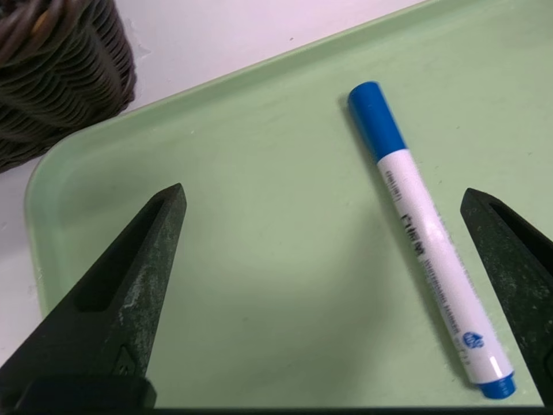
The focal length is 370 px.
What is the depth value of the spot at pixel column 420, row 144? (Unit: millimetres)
180
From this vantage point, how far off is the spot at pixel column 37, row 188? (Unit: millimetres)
184
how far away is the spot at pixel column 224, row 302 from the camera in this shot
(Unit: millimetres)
169
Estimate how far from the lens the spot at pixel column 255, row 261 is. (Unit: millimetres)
173
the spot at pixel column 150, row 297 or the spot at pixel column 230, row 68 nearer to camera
spot at pixel column 150, row 297
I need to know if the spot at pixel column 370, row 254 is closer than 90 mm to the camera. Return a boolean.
false
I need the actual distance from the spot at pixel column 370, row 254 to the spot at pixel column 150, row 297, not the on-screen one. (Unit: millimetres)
106
